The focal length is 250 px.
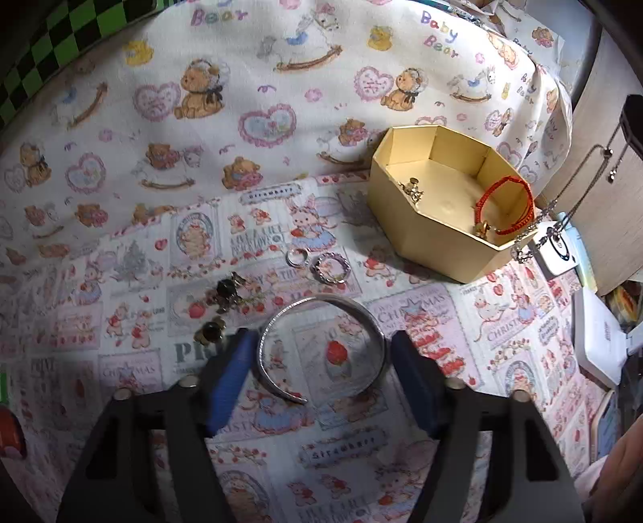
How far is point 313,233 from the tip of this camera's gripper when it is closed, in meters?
0.064

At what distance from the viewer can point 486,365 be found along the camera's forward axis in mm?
116

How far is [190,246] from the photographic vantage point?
14.9 centimetres

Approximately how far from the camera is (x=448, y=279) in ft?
0.464

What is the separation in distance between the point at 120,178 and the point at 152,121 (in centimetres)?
5.1

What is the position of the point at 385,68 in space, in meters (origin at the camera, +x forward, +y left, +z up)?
(0.115, -0.042, 0.127)

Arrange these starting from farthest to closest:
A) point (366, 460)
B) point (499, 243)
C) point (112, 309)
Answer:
point (499, 243)
point (112, 309)
point (366, 460)

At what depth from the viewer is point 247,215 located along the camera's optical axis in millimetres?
160

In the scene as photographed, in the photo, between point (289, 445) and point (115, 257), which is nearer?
point (289, 445)

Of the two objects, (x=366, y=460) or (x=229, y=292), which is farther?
(x=229, y=292)

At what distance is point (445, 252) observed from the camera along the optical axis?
0.413ft

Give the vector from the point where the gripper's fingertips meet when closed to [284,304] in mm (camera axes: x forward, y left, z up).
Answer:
(3, 19, 15)

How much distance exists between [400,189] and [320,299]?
0.074 meters

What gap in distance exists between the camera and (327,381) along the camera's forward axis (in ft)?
0.376

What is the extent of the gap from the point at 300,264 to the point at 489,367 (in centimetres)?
13.3

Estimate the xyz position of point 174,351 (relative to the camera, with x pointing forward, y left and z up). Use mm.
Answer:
(117, 82, -46)

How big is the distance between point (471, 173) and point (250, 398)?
24.4 cm

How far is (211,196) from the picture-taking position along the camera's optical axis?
0.552ft

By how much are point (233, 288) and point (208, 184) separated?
8.6 cm

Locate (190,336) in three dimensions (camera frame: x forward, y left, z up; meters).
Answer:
(0.122, 0.073, -0.038)

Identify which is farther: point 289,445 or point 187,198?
point 187,198

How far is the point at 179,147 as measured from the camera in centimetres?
12.3

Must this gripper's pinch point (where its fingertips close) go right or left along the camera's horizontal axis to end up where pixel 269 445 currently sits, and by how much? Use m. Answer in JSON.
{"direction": "left", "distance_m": 0.024}

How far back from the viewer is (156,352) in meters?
0.114

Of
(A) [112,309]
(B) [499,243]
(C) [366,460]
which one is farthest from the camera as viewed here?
(B) [499,243]

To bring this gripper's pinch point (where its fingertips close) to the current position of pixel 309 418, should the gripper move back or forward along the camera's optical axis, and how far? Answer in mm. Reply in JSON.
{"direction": "back", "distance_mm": 25}
